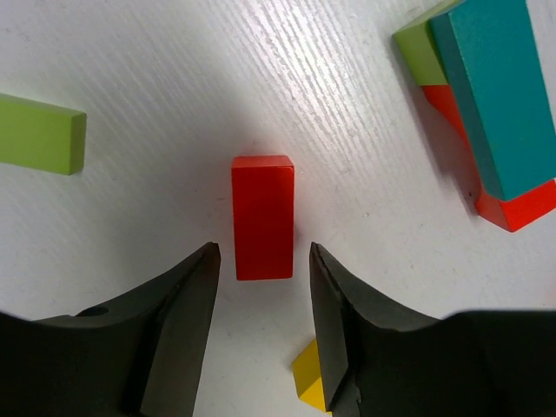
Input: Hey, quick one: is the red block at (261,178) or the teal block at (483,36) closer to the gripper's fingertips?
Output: the red block
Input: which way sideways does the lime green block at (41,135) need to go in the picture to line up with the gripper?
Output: right
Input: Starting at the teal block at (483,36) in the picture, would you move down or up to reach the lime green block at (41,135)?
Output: down
